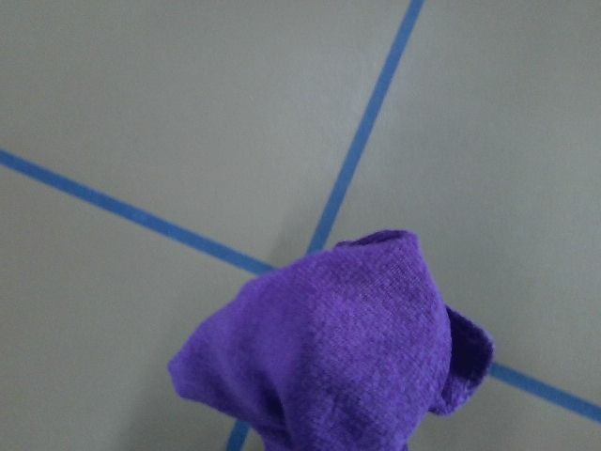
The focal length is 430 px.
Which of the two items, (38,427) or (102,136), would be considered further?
(102,136)

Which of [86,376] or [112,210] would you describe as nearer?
[86,376]

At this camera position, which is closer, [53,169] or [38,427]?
[38,427]

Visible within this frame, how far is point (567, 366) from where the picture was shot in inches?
11.24

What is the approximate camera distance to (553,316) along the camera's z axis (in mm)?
293

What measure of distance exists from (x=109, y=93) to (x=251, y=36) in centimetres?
11.5

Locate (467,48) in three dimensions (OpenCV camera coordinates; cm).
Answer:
(13.0, -13.8, 34.0)

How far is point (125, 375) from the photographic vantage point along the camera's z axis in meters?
0.276

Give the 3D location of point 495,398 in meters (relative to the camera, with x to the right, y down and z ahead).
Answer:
(0.125, 0.112, 0.279)

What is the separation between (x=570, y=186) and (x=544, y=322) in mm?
102

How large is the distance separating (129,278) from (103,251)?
2.6 cm

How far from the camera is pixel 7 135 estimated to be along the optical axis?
1.021 feet

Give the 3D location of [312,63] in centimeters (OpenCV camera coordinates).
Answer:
(0.8, -12.3, 33.3)

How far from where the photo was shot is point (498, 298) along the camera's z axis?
29.5 centimetres

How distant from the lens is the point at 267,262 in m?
0.296

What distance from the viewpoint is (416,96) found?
0.329 meters

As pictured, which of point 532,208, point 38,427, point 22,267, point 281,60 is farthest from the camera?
point 281,60

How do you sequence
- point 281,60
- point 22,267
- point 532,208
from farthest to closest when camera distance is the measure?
1. point 281,60
2. point 532,208
3. point 22,267

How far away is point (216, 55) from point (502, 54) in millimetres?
223

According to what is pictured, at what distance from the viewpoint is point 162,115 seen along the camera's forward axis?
0.319m

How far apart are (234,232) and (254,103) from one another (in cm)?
9.9

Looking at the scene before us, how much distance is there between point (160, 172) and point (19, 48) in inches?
5.94

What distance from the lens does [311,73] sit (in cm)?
33.1
